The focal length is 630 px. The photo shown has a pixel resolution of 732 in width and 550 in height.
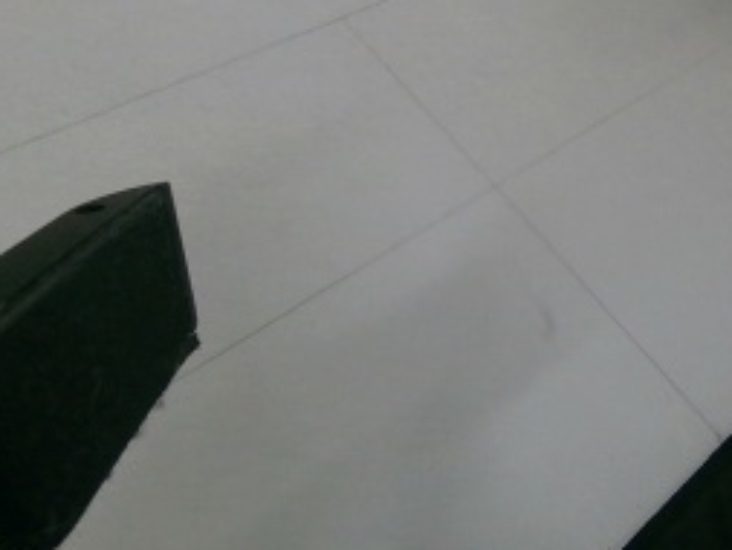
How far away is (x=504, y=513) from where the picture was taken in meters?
0.160

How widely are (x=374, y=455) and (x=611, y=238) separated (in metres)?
0.105

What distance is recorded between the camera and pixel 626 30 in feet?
0.810

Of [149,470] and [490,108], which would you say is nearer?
[149,470]

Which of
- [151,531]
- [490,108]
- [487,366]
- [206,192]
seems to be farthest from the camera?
[490,108]

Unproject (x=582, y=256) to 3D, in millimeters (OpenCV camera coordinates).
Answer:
(71, -6, 196)

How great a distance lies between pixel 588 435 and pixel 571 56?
14.9 centimetres

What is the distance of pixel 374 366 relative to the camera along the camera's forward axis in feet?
0.578

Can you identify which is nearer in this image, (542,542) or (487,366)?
(542,542)

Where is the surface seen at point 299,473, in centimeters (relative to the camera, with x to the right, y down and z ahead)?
(-1.6, 5.0, 16.2)

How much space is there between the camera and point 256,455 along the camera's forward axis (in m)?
0.164

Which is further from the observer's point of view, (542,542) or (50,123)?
(50,123)

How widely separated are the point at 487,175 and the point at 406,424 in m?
0.089

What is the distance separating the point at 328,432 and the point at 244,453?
0.021 meters

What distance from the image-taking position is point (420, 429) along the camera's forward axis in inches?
6.64

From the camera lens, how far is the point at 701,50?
245mm

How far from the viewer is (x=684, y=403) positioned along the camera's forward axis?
0.176m

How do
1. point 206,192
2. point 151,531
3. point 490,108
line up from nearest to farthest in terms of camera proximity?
point 151,531
point 206,192
point 490,108

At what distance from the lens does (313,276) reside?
18.8 cm

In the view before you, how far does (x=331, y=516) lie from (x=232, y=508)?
0.078 ft

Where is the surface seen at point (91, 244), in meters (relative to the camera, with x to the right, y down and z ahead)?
(-0.030, -0.003, 0.073)

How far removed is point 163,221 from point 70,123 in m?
0.144

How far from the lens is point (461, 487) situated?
0.162m
